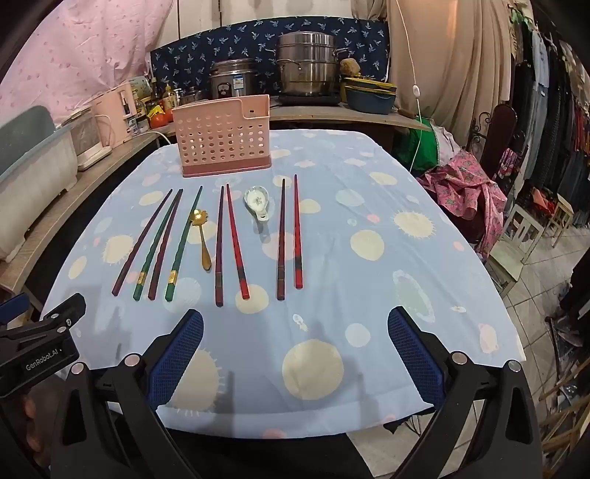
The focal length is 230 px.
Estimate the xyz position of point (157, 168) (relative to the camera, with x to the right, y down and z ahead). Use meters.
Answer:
(-0.344, -0.197, 0.466)

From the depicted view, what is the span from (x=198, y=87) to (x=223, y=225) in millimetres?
1340

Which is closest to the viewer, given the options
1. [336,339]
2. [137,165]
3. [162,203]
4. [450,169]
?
[336,339]

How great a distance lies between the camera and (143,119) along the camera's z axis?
2.601 ft

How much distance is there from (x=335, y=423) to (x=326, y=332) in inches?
3.32

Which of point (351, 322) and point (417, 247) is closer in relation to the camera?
point (351, 322)

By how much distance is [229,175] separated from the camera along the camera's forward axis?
16.06 inches

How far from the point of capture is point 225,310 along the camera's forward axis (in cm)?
21.2

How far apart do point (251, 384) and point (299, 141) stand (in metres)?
0.56

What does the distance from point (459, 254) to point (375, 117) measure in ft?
2.40

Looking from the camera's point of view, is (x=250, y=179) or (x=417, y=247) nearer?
(x=417, y=247)

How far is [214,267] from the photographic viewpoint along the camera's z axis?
0.25 m

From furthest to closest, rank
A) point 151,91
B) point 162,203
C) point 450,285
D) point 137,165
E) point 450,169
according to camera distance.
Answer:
point 151,91, point 450,169, point 137,165, point 162,203, point 450,285

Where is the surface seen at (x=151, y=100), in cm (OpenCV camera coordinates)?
(-77.7, -78.9, 85.0)

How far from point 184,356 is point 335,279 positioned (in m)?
0.18

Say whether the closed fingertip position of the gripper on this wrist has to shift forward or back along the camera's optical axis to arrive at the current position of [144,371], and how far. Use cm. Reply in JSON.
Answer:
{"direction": "back", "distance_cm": 7.0}

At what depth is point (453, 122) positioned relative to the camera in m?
1.01

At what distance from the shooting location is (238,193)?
0.36 m

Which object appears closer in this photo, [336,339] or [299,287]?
[336,339]

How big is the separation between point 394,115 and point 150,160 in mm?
975

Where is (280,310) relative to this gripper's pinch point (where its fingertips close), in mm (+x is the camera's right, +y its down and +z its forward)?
(-16, 23, 85)

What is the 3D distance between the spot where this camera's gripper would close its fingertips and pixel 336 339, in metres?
0.08

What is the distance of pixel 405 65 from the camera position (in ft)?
2.76

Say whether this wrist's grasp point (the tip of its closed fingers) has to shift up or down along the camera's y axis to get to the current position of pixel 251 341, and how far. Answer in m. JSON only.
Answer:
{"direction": "down", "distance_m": 0.047}

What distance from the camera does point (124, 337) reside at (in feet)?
0.58

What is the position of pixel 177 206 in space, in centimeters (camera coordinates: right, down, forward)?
(-19.9, -6.9, 34.3)

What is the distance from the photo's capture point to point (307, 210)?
326 millimetres
